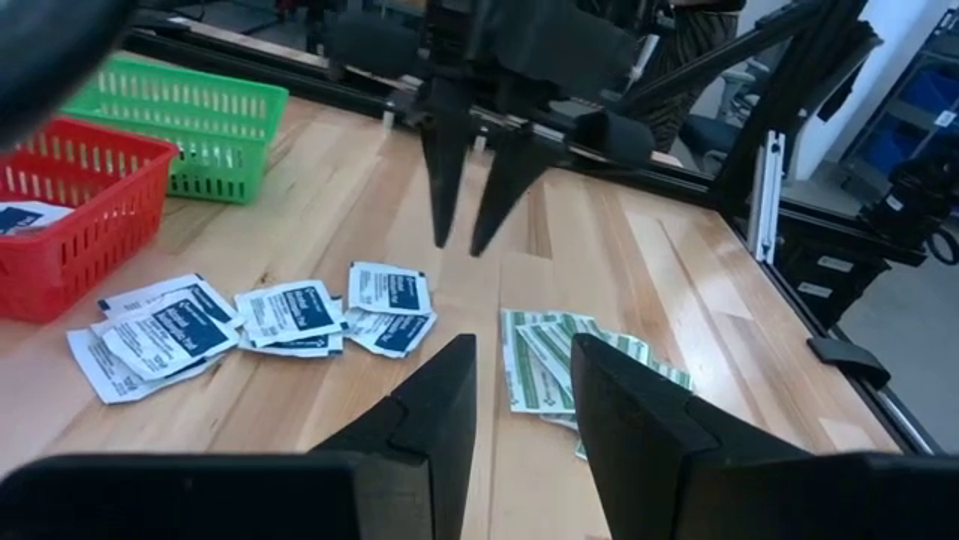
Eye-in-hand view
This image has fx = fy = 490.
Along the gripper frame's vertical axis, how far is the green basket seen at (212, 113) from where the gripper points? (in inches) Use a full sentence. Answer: The TCP, moving up or down in the gripper's own frame to center on the green basket seen at (212, 113), needs to go 1.8 in up.
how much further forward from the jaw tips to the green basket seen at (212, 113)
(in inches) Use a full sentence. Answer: For the fingertips to be even with the green basket seen at (212, 113), the arm must advance 12.4 in.
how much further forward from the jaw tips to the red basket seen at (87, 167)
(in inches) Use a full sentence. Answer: For the fingertips to be even with the red basket seen at (87, 167), the arm must advance 7.5 in.
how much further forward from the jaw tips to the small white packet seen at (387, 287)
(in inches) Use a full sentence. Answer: For the fingertips to be even with the small white packet seen at (387, 287), the arm must advance 7.5 in.
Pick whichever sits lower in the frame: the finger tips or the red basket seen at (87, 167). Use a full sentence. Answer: In the frame, the finger tips appear lower than the red basket seen at (87, 167).
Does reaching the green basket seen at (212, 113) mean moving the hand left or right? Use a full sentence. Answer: For alignment with the green basket seen at (212, 113), the direction of travel is left.
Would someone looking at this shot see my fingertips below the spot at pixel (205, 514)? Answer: No.
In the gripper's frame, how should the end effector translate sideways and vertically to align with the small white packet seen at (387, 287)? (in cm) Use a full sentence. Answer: Aligning the claw with the small white packet seen at (387, 287) in the gripper's own frame takes 7.1 cm left and 5.7 cm down.
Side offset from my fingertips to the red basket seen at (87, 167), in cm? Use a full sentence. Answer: Measured left/right from the fingertips, the red basket seen at (87, 167) sits 24.4 cm left.
